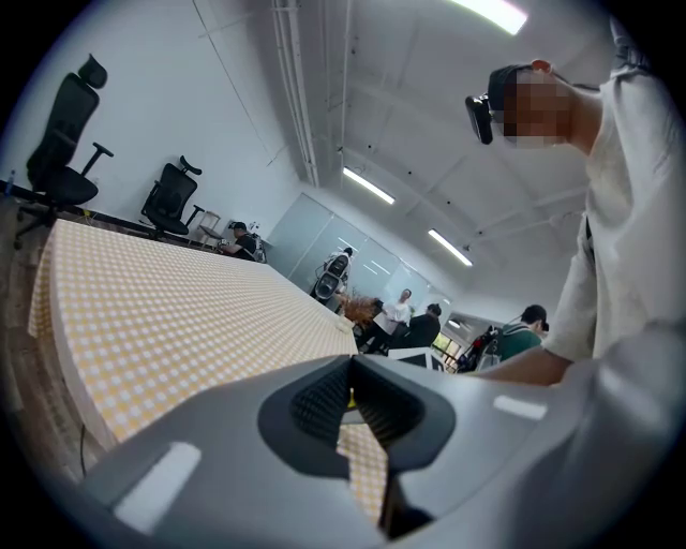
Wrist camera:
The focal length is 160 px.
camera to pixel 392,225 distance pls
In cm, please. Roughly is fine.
About 400 centimeters
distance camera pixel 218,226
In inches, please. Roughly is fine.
About 93 inches
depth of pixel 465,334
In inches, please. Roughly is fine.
About 205 inches
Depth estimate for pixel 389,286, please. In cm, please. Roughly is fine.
About 393 centimeters
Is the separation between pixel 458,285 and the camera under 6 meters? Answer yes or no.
Yes
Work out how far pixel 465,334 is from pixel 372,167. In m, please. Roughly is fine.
About 6.53 meters
